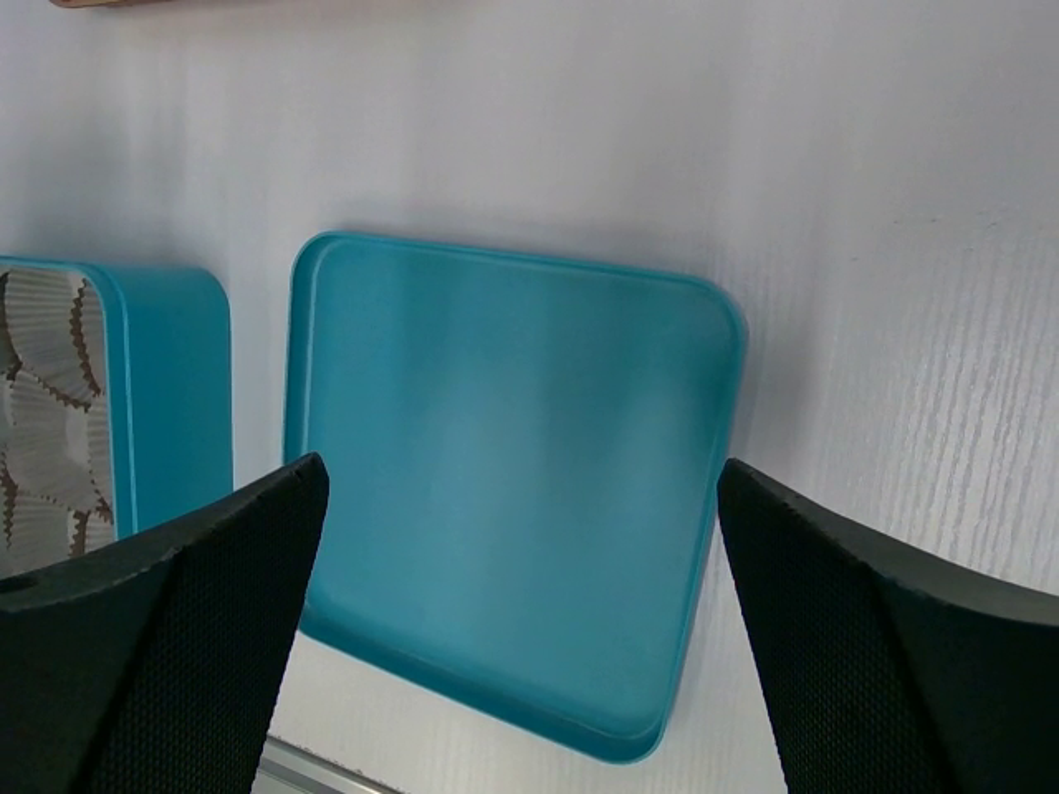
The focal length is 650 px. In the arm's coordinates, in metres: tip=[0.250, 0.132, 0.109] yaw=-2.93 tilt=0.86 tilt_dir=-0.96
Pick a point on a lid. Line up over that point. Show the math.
Lid: pixel (517, 417)
Where the gripper would land: (629, 423)
Error right in the image ~ -0.044 m
Error up in the image ~ -0.001 m
Image right, in the arm's axes = (cos(yaw), sin(yaw)) = (cos(-2.93), sin(-2.93)) = (-0.978, -0.210)
Image up, in the arm's axes = (-sin(yaw), cos(yaw)) = (0.210, -0.978)
Move = error right * image right + error up * image up = -0.044 * (-0.978, -0.210) + (-0.001) * (0.210, -0.978) = (0.043, 0.010) m
New position = tip + move = (0.250, 0.132) + (0.043, 0.010) = (0.293, 0.142) m
Distance to move = sqrt(0.043**2 + 0.010**2) = 0.044 m
Lined up before moving (within 0.02 m)? 0.044 >= 0.02, so no
